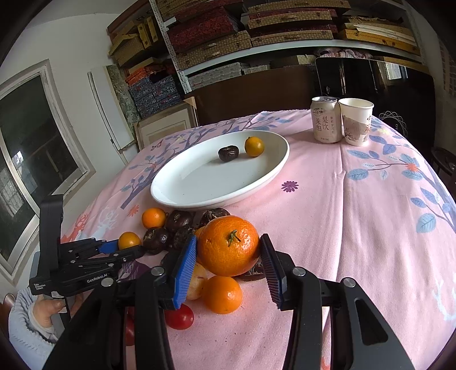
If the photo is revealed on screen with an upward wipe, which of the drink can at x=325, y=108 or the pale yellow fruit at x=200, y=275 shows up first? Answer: the pale yellow fruit
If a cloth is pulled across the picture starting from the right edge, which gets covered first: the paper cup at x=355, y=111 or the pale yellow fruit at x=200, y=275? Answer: the paper cup
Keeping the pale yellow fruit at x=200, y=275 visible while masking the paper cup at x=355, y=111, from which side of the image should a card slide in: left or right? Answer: right
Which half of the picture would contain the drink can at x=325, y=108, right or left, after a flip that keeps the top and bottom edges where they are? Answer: left
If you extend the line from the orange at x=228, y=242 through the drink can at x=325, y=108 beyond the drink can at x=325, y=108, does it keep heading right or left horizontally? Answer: right
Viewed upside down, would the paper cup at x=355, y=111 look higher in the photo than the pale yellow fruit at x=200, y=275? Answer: no
